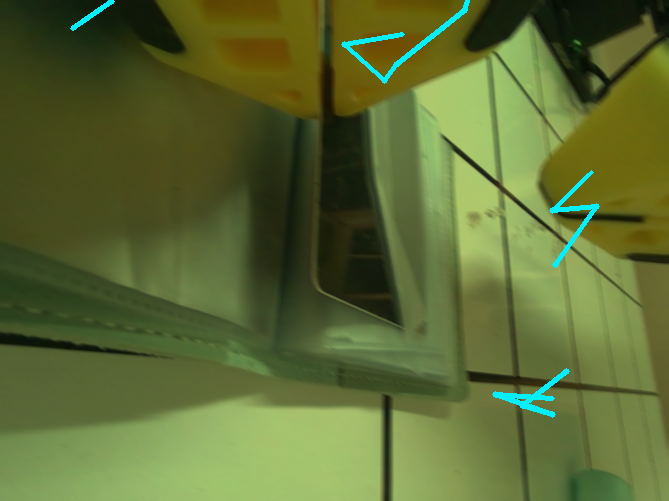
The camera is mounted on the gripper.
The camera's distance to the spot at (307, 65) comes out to 7cm.
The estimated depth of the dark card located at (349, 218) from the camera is 9cm.
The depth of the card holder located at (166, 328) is 8cm.
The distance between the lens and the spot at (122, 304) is 7cm.
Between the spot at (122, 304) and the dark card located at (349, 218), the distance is 5cm.
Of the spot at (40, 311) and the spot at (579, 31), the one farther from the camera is the spot at (579, 31).
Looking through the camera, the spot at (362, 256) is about 9cm away.
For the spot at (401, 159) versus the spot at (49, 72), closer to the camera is the spot at (49, 72).
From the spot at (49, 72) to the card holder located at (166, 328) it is 5cm.
